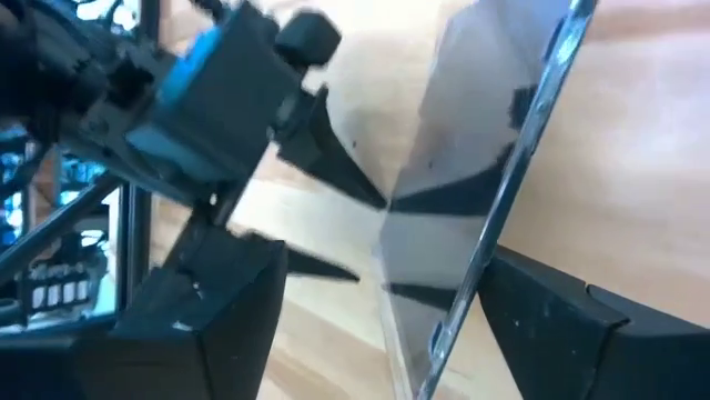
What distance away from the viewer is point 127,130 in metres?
0.15

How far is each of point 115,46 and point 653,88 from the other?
0.23 metres

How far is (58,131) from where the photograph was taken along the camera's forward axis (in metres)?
0.15

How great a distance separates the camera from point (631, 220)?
14.4cm

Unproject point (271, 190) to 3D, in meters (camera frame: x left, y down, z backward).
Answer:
(0.071, -0.009, -0.308)

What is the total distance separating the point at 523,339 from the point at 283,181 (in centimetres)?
23.9

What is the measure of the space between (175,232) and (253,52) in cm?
37.1

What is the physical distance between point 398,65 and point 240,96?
0.12m

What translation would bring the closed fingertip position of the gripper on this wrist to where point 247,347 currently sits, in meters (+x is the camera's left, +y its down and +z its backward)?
(0.033, 0.013, 0.033)

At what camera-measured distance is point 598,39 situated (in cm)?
15.1

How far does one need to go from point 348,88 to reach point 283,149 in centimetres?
7.3

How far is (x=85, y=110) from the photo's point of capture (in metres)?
0.15

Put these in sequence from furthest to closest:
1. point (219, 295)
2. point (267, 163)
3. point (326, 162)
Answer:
point (267, 163) → point (326, 162) → point (219, 295)

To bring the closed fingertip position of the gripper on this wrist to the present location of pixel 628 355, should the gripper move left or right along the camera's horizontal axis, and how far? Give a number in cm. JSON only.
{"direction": "right", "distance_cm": 3.2}

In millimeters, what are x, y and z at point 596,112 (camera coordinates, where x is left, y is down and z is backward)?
(-102, -37, -152)

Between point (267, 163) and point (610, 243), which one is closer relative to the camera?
point (610, 243)

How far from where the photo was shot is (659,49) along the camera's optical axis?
138 mm

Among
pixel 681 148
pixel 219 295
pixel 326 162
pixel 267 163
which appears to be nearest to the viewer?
pixel 219 295

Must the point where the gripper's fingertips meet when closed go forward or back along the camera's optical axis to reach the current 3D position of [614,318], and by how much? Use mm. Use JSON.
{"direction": "back", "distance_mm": 47}

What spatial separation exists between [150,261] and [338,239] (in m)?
0.37

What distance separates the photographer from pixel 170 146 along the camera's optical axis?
0.14 meters

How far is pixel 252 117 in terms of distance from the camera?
13.6cm

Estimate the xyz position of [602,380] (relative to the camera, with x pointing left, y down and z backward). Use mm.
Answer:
(-42, 31, -61)

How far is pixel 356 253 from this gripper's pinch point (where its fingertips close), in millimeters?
138

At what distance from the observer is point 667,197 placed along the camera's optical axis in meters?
0.14

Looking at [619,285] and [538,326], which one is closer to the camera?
[538,326]

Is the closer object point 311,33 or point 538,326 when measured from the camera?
point 538,326
